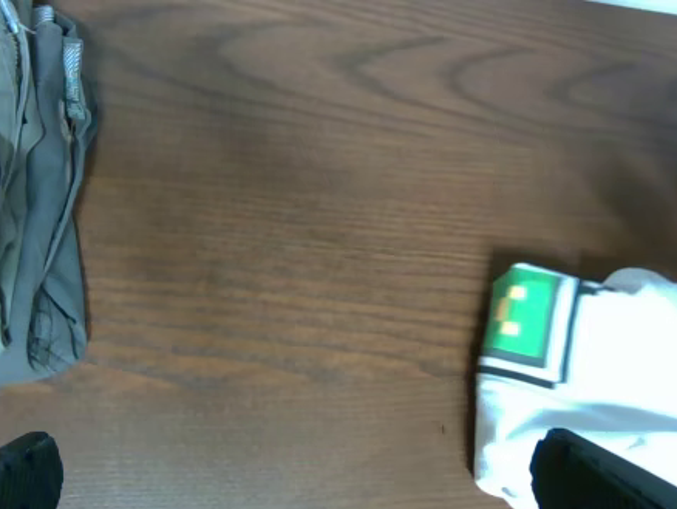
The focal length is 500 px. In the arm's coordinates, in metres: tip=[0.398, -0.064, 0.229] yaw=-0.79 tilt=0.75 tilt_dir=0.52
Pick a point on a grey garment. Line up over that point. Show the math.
Grey garment: pixel (45, 327)
Where the gripper would land: (207, 425)
Gap right in the picture: about -0.099 m
Gap up in the picture: about 0.055 m
Picture right, in the arm's axes = (cos(yaw), sin(yaw)) = (cos(-0.79), sin(-0.79)) = (0.704, -0.710)
Picture up, in the arm's axes = (-sin(yaw), cos(yaw)) = (0.710, 0.704)
Move = gap right * picture right + gap up * picture up = -0.099 * (0.704, -0.710) + 0.055 * (0.710, 0.704) = (-0.031, 0.109) m
Goal = tip + move = (0.398, -0.064) + (-0.031, 0.109) = (0.367, 0.045) m
Distance to move = sqrt((-0.031)^2 + 0.109^2) = 0.113 m
Lined up already (within 0.02 m)? 0.113 >= 0.02, so no
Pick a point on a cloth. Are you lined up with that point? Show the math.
Cloth: pixel (654, 392)
Where the gripper would land: (207, 425)
Gap right in the picture: about 0.291 m
Gap up in the picture: about 0.025 m
Picture right, in the arm's axes = (cos(yaw), sin(yaw)) = (cos(-0.79), sin(-0.79)) = (0.704, -0.710)
Picture up, in the arm's axes = (-sin(yaw), cos(yaw)) = (0.710, 0.704)
Move = gap right * picture right + gap up * picture up = 0.291 * (0.704, -0.710) + 0.025 * (0.710, 0.704) = (0.223, -0.189) m
Goal = tip + move = (0.398, -0.064) + (0.223, -0.189) = (0.621, -0.253) m
Distance to move = sqrt(0.223^2 + (-0.189)^2) = 0.292 m
Lined up (within 0.02 m)? 0.292 >= 0.02, so no
